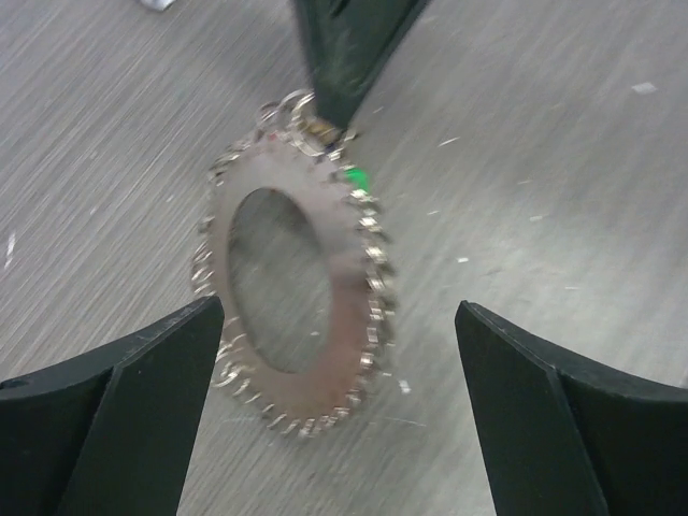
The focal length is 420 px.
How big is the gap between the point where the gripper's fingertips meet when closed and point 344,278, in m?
0.016

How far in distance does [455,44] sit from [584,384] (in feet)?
0.887

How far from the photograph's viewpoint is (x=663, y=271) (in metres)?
0.230

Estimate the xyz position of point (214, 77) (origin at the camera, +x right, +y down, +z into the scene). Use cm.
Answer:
(-9.2, -12.9, 29.7)

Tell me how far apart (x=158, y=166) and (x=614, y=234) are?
28.7 centimetres

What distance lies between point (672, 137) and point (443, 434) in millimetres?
222

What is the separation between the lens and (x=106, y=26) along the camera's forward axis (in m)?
0.321

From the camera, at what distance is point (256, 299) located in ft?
0.822

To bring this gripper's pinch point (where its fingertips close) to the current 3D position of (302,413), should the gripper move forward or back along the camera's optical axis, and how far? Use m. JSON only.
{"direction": "forward", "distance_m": 0.049}

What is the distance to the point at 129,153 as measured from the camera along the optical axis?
288 mm

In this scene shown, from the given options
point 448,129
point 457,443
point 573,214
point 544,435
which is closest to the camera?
point 544,435

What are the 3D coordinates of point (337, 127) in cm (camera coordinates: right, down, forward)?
(-0.3, -4.8, 15.2)

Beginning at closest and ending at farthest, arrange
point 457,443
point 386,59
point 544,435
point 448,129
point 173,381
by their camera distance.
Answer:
point 544,435 → point 173,381 → point 386,59 → point 457,443 → point 448,129

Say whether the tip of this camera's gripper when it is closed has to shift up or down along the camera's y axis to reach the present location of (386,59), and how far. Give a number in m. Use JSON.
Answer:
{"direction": "up", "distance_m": 0.086}

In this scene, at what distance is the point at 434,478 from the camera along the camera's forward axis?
0.215 m

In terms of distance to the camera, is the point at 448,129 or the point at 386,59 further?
the point at 448,129

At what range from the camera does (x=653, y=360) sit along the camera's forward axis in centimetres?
21.9

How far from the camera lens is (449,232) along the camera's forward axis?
249 millimetres

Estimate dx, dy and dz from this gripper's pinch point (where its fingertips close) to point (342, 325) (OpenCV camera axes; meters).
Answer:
(0.002, 0.009, 0.016)

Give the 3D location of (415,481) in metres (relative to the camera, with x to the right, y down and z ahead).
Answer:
(0.037, 0.114, 0.216)

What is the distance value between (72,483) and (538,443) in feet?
0.289

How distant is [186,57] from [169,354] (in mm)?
273

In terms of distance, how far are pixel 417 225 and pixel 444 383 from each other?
0.091 m

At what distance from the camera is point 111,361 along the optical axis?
3.43 inches

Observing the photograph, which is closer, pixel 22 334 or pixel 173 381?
pixel 173 381

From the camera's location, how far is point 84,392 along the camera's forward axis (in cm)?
7.1

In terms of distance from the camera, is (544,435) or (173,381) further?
(173,381)
